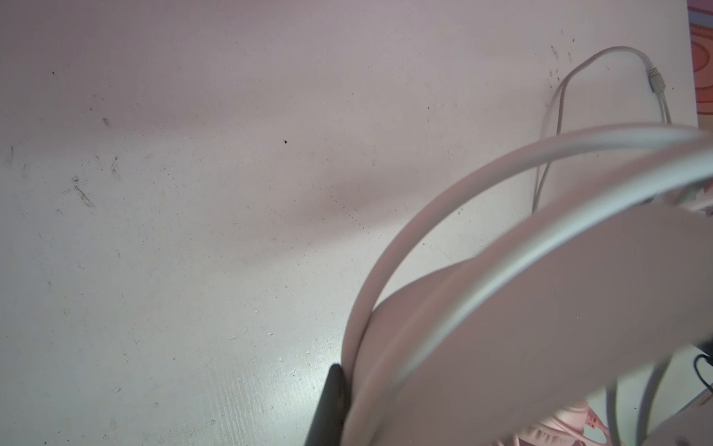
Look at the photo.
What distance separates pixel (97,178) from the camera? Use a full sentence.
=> Along the camera's viewing axis, pixel (97,178) is 0.194 metres out.
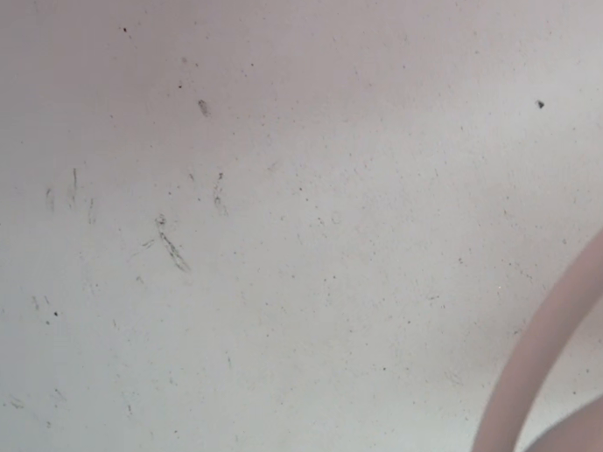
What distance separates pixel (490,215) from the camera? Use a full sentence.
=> Along the camera's viewing axis, pixel (490,215) is 0.211 metres out.
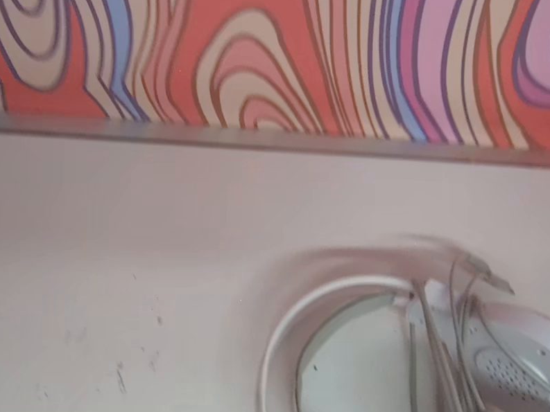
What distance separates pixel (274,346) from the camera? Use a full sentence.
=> Along the camera's viewing axis, pixel (274,346) is 0.360 metres out.
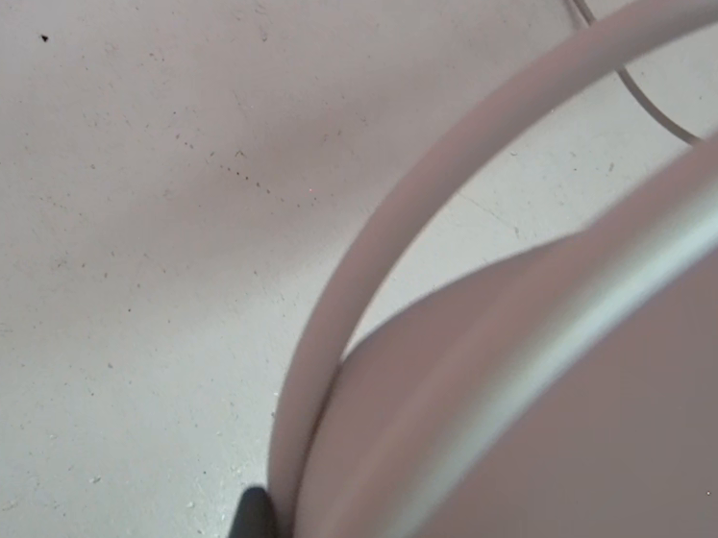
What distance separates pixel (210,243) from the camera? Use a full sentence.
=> Along the camera's viewing axis, pixel (210,243) is 0.254 metres out.
